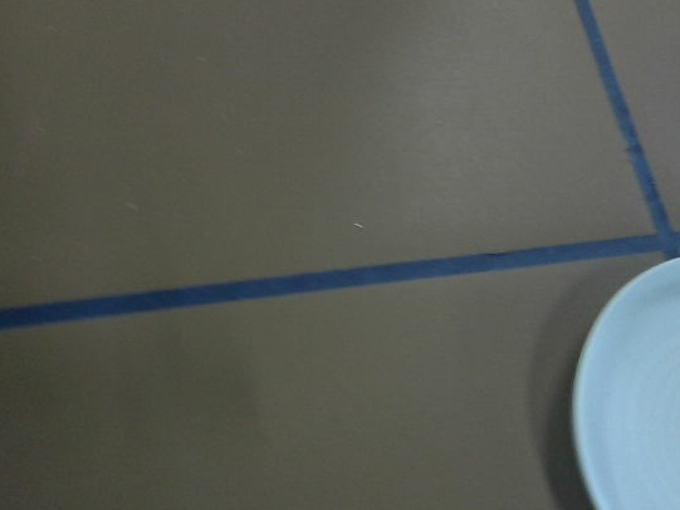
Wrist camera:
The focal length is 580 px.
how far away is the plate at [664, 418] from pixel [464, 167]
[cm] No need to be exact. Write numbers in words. Seventeen centimetres.
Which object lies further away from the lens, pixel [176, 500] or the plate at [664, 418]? The plate at [664, 418].
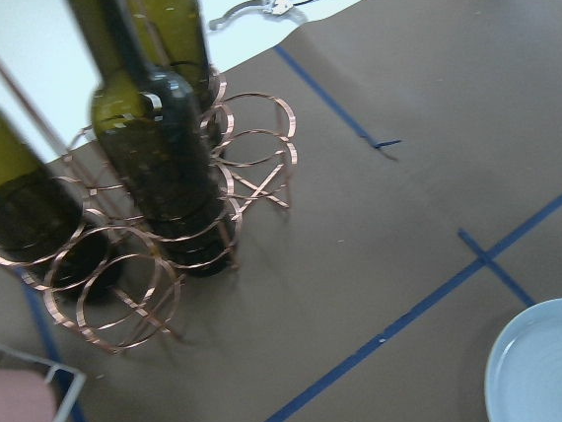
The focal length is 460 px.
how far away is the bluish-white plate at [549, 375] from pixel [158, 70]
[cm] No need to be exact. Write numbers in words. Forty-one centimetres.
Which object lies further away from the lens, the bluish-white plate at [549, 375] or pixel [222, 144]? Pixel [222, 144].
